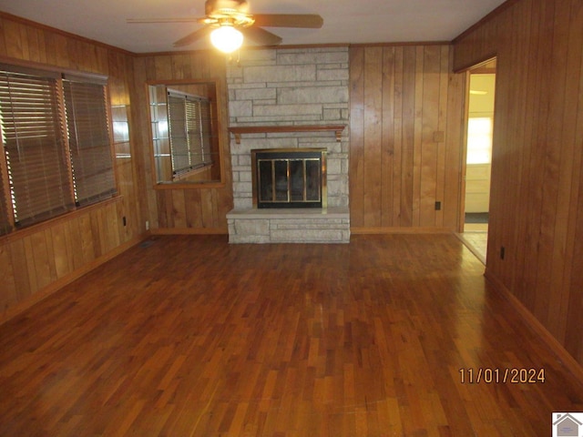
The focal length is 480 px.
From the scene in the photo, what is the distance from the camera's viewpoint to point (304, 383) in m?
2.77

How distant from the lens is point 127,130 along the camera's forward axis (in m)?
5.93

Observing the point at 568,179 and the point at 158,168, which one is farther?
the point at 158,168

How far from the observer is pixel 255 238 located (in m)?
5.96

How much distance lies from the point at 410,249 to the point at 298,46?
2.75 metres

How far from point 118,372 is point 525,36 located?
3.64m

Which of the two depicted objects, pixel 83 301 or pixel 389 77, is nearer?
pixel 83 301

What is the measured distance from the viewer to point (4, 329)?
11.8 feet

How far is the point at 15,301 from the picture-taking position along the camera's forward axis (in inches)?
152

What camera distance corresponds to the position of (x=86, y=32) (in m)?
4.66

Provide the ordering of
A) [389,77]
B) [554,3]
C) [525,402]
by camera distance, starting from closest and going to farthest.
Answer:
[525,402], [554,3], [389,77]

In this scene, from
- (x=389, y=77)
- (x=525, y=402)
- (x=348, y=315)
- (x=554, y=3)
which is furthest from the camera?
(x=389, y=77)

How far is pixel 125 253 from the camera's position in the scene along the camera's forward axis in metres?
5.67

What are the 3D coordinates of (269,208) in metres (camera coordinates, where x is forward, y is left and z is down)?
(6.19, 0.29, -0.13)

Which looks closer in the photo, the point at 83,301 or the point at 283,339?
the point at 283,339

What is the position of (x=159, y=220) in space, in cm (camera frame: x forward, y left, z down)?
(654, 179, 3)

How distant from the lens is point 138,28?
4602 mm

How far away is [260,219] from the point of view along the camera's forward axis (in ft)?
19.4

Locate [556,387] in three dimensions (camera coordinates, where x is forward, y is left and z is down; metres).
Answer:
(2.65, -1.46, 0.93)

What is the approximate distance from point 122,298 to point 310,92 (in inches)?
130

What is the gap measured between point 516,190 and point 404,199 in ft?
8.13

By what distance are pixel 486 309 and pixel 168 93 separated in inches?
187

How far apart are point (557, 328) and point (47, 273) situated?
4063mm
